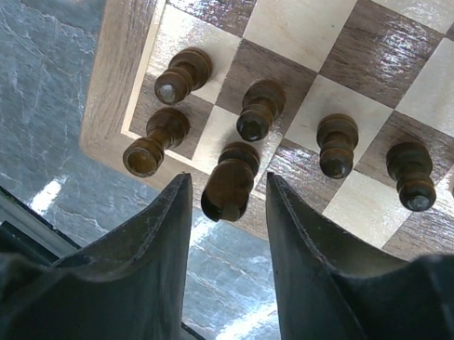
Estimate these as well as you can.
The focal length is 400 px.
Work out how far the chessboard near (433,23) is from the camera's viewpoint.
Answer: 5 inches
What side-to-side motion aligns the claw with the chessboard near (433,23)?
Answer: 3 inches right
